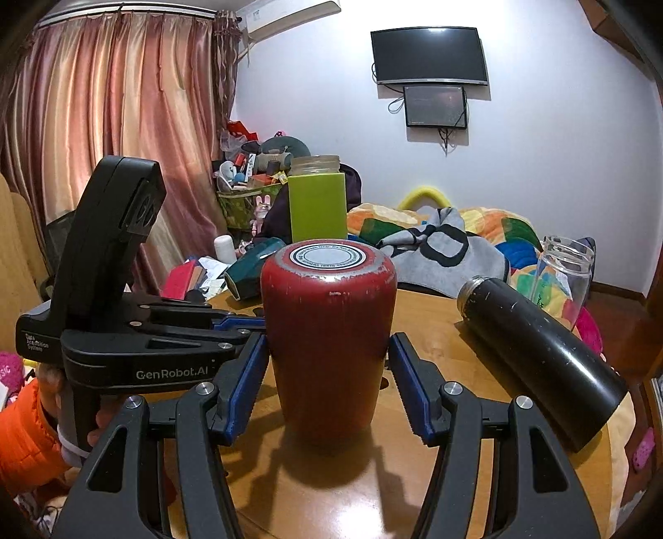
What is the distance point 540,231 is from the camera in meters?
1.268

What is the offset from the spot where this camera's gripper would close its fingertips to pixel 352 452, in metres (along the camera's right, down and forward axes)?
(0.017, 0.082, 0.012)

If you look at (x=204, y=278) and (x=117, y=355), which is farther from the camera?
(x=204, y=278)

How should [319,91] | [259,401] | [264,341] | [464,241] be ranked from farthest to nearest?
[319,91], [464,241], [259,401], [264,341]

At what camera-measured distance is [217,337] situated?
11.3 centimetres

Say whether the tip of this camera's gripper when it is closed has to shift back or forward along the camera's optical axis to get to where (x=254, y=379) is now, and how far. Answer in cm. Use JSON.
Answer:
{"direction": "back", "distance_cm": 3.5}

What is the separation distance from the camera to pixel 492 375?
185 mm

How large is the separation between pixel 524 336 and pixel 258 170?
2.066m

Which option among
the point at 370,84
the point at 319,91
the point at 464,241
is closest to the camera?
the point at 464,241

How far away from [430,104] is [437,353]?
1.633m

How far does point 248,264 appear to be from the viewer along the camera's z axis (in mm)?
332

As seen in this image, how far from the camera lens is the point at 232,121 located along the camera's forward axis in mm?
1877

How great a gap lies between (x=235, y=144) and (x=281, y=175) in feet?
2.026

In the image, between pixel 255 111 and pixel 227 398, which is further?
pixel 255 111

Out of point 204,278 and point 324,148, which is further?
point 324,148

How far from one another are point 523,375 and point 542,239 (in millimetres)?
1776

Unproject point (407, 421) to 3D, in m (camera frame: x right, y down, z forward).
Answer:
(0.061, 0.108, 0.160)

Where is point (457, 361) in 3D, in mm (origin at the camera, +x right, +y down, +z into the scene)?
(125, 82, 211)

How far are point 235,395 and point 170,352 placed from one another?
3.1 cm

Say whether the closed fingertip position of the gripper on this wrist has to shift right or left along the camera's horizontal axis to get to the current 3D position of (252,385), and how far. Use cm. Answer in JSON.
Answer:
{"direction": "left", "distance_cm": 2.9}

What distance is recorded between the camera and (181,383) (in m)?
0.083

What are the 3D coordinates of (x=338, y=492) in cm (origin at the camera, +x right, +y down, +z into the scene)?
(0.8, 13.2, 11.4)

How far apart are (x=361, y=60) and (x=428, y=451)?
2045 millimetres

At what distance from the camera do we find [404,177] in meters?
1.633

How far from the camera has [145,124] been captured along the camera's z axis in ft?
3.770

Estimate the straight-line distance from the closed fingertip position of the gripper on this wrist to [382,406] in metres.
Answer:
0.092

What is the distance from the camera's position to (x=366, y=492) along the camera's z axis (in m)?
0.112
